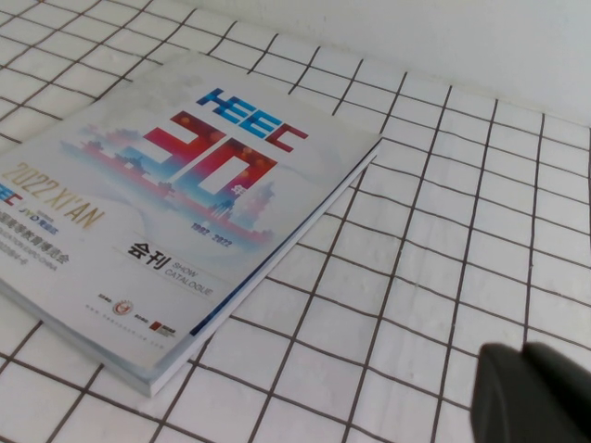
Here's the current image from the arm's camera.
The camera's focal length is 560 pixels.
Measure how much further back the spot at (577, 339) is relative to the spot at (361, 403). Tell me briefly.
The spot at (577, 339) sits 5.8 cm further back.
Which lies at a shorter distance from the camera: the spot at (75, 34) or the spot at (177, 123)? Tell me briefly.
I'd say the spot at (177, 123).
How much distance separates the camera from the spot at (558, 254)? Tell me briefly.
I'd say 45.1 cm.
Could you estimate how far the spot at (60, 155) is from the camera? Tell me briefly.
About 42.9 cm.
Find the depth of the spot at (65, 321). Tell me briefly.
Around 33.7 cm.
